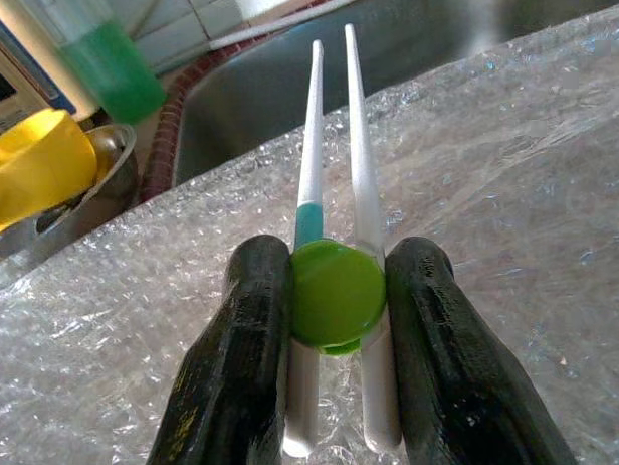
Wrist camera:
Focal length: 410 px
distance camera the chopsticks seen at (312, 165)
roughly 12.7 cm
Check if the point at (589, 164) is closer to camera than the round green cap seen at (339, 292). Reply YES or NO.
NO
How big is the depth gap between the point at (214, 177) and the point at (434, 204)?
roughly 6.0 cm
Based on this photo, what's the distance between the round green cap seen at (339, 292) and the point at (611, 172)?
roughly 9.1 cm
